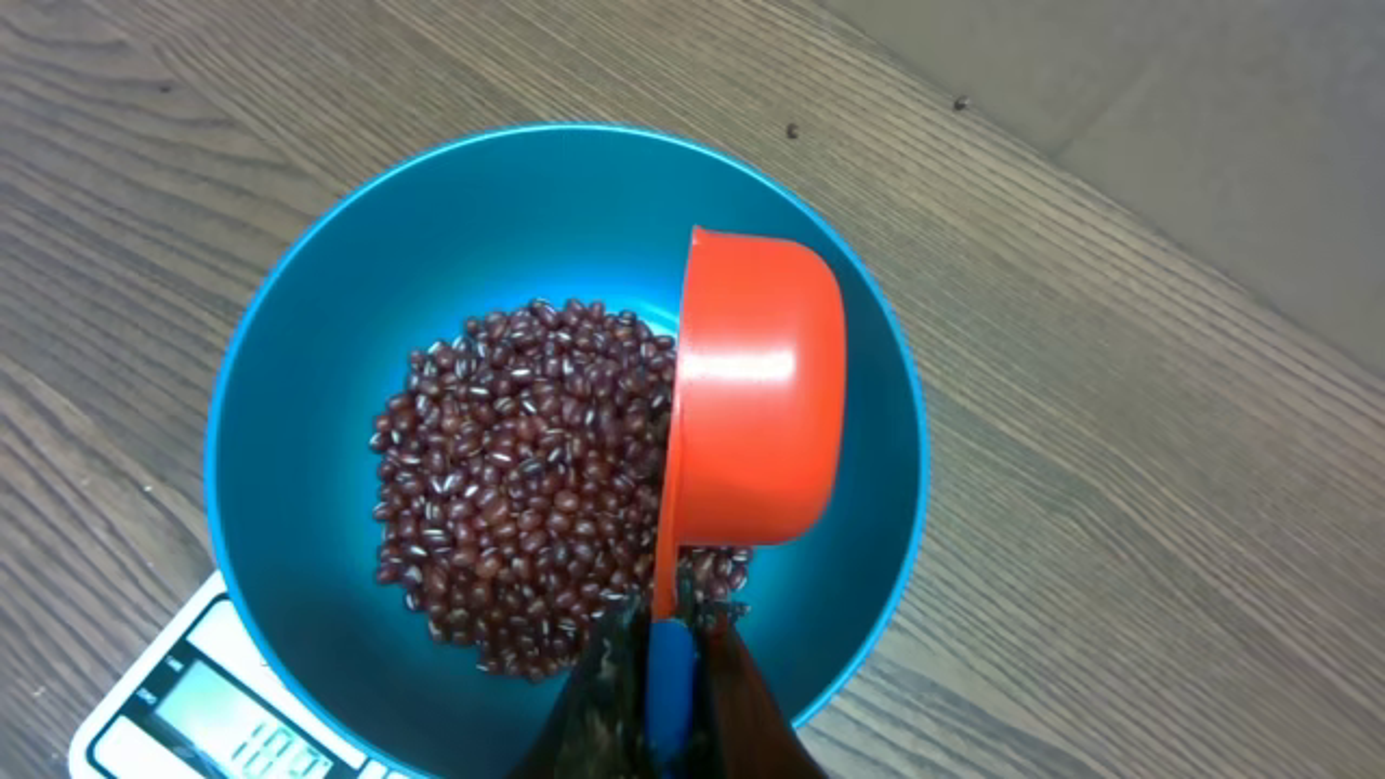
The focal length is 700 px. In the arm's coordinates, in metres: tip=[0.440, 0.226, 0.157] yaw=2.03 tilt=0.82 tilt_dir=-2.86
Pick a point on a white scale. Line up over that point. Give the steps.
White scale: pixel (200, 717)
Spot straight below the gripper: (602, 655)
Gap right in the image ≈ -0.118 m
Gap up in the image ≈ -0.019 m
Image right, in the arm's axes = (cos(yaw), sin(yaw)) = (cos(2.03), sin(2.03)) = (-0.443, 0.896)
Image up, in the arm's axes = (-sin(yaw), cos(yaw)) = (-0.896, -0.443)
Move = gap right * image right + gap up * image up = -0.118 * (-0.443, 0.896) + (-0.019) * (-0.896, -0.443) = (0.069, -0.097) m
Goal = tip + move = (0.440, 0.226) + (0.069, -0.097) = (0.509, 0.129) m
Distance to move = sqrt(0.069^2 + (-0.097)^2) = 0.119 m
Lined up already (within 0.02 m)? 0.119 >= 0.02, so no
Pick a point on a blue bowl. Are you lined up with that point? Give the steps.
Blue bowl: pixel (550, 208)
Spot straight below the gripper: (602, 655)
Gap right in the image ≈ -0.027 m
Gap up in the image ≈ 0.126 m
Image right, in the arm's axes = (cos(yaw), sin(yaw)) = (cos(2.03), sin(2.03)) = (-0.443, 0.896)
Image up, in the arm's axes = (-sin(yaw), cos(yaw)) = (-0.896, -0.443)
Move = gap right * image right + gap up * image up = -0.027 * (-0.443, 0.896) + 0.126 * (-0.896, -0.443) = (-0.101, -0.080) m
Goal = tip + move = (0.440, 0.226) + (-0.101, -0.080) = (0.339, 0.146) m
Distance to move = sqrt((-0.101)^2 + (-0.080)^2) = 0.129 m
Lined up (within 0.02 m)? 0.129 >= 0.02, so no
